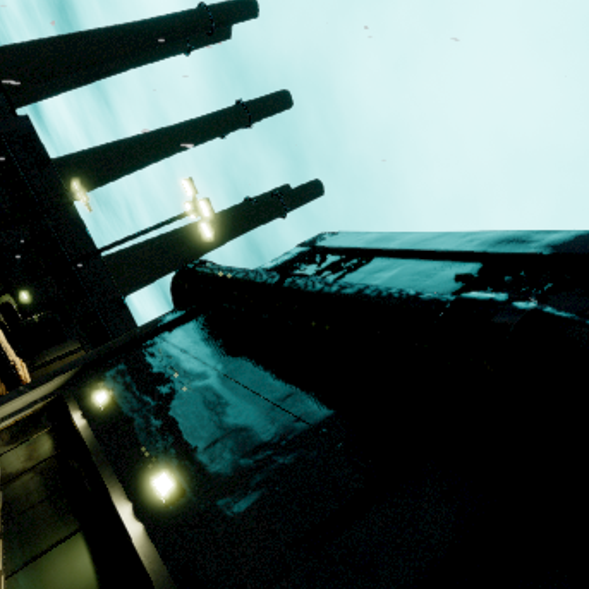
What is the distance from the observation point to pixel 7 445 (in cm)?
1134

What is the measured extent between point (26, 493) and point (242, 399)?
3.71 metres

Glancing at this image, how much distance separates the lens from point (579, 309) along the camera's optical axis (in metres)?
7.36

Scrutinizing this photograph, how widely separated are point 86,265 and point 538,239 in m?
47.7

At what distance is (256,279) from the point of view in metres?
10.5

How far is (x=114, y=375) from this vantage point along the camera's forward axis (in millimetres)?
12551

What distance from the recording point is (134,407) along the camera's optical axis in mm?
10286

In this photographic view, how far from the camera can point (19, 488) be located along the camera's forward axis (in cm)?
927

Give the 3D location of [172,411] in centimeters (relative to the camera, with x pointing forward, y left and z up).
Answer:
(949, 203, -200)

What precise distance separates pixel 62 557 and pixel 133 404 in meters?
3.71

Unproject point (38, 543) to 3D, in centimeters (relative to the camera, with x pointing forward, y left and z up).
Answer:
(748, 334, -330)

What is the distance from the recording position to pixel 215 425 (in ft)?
27.6

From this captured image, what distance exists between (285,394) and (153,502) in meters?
2.42

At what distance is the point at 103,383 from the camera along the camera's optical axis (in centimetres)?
1226

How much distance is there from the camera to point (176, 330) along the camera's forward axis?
1405cm

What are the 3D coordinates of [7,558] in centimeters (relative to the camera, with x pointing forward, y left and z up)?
(742, 371, -347)
